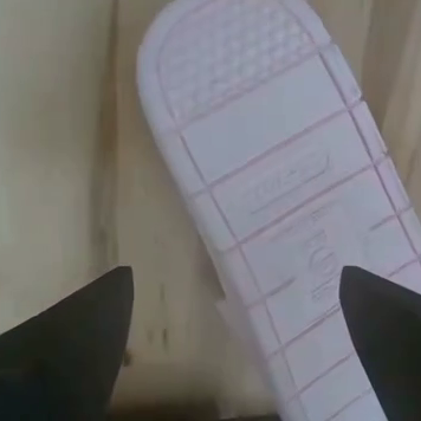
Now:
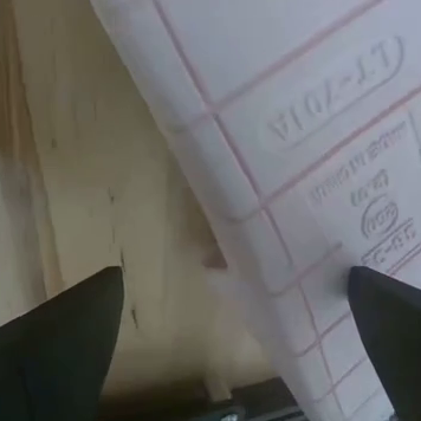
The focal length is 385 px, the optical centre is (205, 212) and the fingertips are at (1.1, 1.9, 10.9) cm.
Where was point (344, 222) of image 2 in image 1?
[296, 263]
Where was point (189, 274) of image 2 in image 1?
[205, 307]
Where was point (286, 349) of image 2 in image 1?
[259, 352]
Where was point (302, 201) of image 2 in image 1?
[264, 246]
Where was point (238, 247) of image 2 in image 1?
[224, 271]
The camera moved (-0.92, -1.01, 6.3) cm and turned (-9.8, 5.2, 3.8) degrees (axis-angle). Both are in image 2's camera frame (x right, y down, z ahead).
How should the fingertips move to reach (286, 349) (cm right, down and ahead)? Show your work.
In image 1: (259, 352)
Lens distortion: small
With the camera's turn undone = (259, 352) rotated by (9.8, -5.2, -3.8) degrees = (229, 278)
Shift in y = 278 - 349 = -71 px
Pixels from centre = 278 - 212 = 66 px
Depth = (focal length * move down - pixels from centre * move ahead) / shift = (385 * (-1.01) - 66 * 6.3) / (-71) = (-388.85 - 415.8) / (-71) = -804.65 / (-71) = 11.3 cm
Right of the camera = (x - centre x) * depth / focal length = (286 - 205) * 11.3 / 385 = 2.4 cm
Down from the camera = (y - centre y) * depth / focal length = (349 - 212) * 11.3 / 385 = 4.0 cm
From the fingertips = (right, down, depth) - fingertips = (2.4, 4.0, 11.3) - (1.1, 1.9, 10.9) = (1.3, 2.1, 0.4) cm
Between the fingers? no
